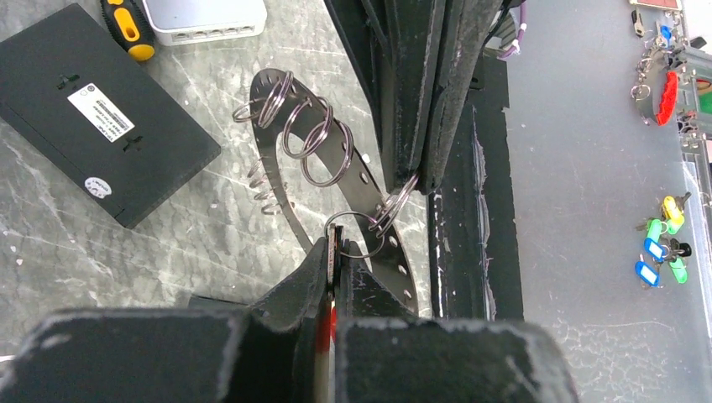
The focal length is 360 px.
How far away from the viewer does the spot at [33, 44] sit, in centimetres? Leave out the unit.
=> 27.4
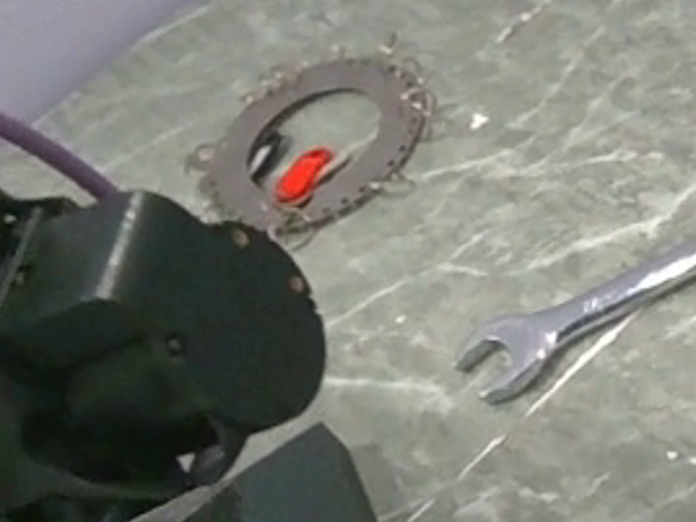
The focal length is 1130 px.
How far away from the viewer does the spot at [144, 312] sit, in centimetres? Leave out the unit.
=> 28.7
